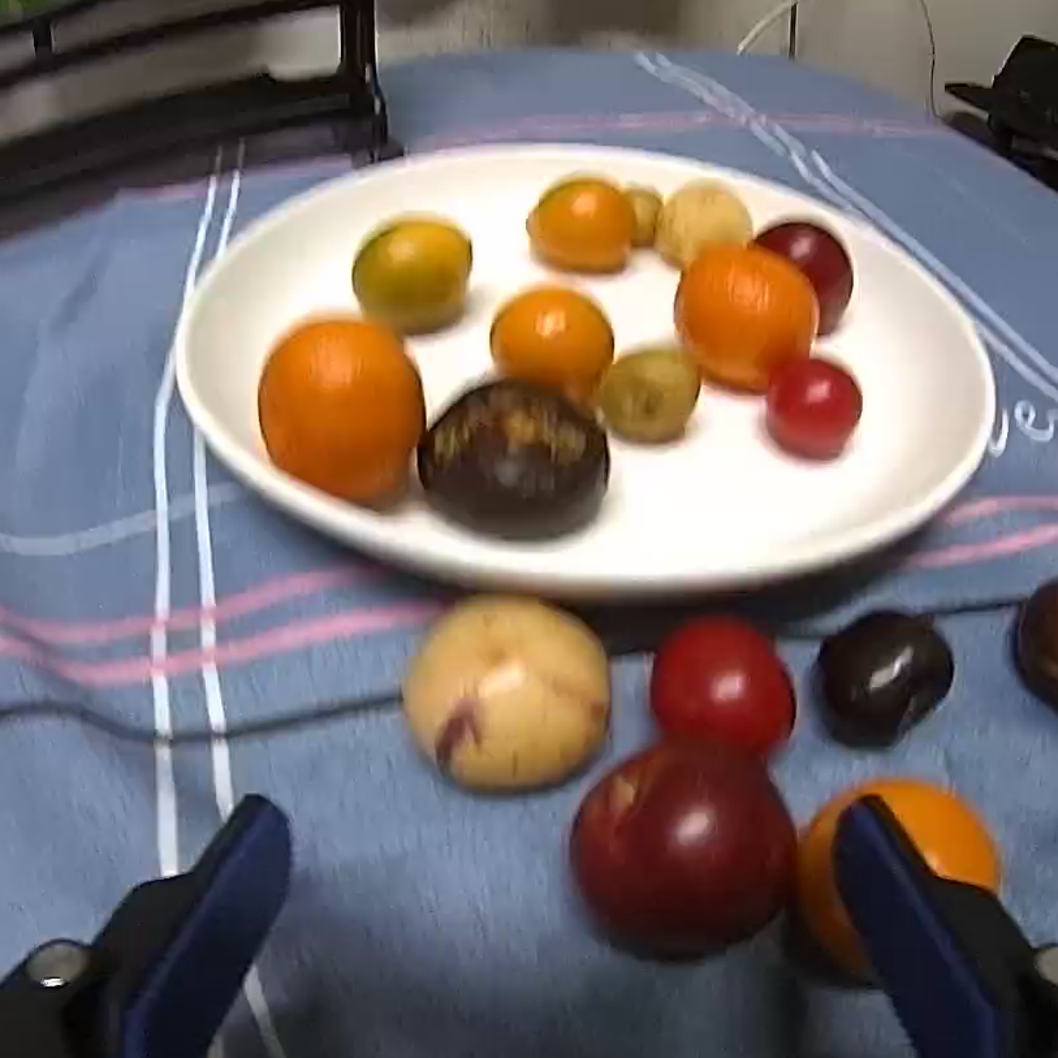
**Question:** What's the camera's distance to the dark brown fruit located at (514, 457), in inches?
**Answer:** 7.2 in

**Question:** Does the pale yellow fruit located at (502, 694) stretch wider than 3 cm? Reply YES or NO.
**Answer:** YES

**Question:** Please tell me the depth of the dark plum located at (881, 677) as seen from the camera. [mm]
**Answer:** 159 mm

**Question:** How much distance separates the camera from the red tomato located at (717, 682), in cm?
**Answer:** 15.1 cm

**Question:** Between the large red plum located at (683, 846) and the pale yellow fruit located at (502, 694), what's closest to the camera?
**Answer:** the large red plum

